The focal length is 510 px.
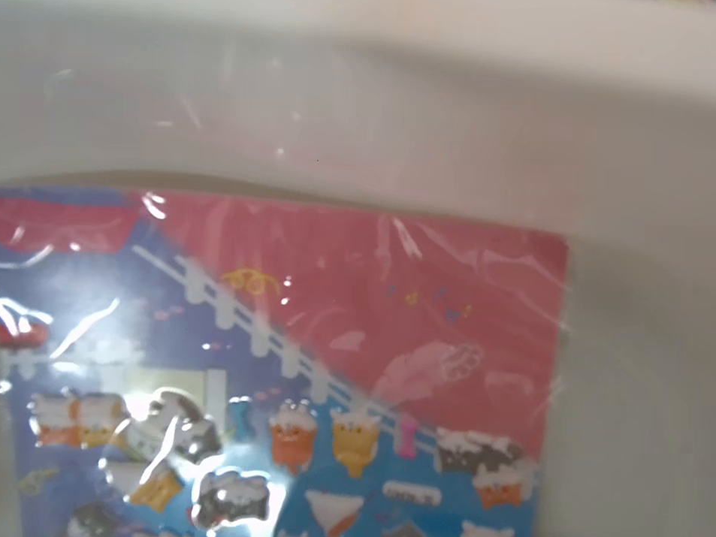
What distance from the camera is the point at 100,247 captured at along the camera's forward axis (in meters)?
0.100

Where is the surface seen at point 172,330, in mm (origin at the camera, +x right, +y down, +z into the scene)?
(-34, 11, 99)

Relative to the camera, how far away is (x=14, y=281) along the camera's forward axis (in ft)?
0.341

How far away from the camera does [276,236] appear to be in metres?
0.095

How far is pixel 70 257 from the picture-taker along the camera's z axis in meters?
0.102

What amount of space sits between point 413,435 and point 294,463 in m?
0.024

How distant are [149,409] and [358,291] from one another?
46 mm

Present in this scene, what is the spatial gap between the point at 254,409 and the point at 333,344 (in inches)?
0.77

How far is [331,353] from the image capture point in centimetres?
9.6

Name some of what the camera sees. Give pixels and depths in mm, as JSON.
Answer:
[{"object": "red-and-blue cat sheet", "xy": [277, 361], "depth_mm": 97}]

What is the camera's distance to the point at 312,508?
0.098 metres

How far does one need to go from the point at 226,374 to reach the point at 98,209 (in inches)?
1.41

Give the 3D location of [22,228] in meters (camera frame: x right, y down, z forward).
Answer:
(-0.062, -0.007, 0.105)

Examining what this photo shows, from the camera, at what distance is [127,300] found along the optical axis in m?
0.100

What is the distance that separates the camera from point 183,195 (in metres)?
0.096
